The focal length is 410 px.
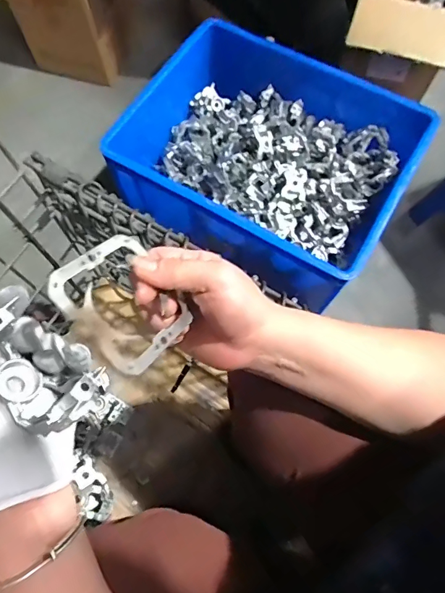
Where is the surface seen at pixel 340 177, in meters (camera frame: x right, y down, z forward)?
(0.222, -0.223, 0.760)

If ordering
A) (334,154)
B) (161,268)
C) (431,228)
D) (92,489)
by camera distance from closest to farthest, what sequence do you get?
(161,268)
(92,489)
(334,154)
(431,228)

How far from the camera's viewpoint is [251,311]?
0.269 meters

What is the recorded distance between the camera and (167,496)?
2.323 feet

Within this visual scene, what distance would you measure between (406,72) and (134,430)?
100.6 cm

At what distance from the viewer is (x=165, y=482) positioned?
28.09 inches

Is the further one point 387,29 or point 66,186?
point 387,29

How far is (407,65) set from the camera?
941mm

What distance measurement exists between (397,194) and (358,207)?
0.067m

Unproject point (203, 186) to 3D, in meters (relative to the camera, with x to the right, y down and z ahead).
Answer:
(-0.042, -0.235, 0.869)

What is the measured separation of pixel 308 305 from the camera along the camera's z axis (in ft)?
2.620

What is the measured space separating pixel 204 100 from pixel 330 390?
819 mm

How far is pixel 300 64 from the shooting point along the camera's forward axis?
2.787 ft

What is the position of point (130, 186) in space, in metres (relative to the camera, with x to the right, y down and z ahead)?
(-0.189, -0.224, 0.829)

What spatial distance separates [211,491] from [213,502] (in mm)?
18

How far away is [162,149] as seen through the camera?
94.0 centimetres

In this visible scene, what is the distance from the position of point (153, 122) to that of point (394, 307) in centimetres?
68.7

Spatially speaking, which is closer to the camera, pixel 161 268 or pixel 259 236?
pixel 161 268

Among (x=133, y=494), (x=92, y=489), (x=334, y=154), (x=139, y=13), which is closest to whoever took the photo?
(x=92, y=489)

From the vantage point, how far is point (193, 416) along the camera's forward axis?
73.5cm

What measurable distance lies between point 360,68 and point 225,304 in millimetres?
898

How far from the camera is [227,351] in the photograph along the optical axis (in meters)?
0.281

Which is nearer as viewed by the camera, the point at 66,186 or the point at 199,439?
the point at 66,186
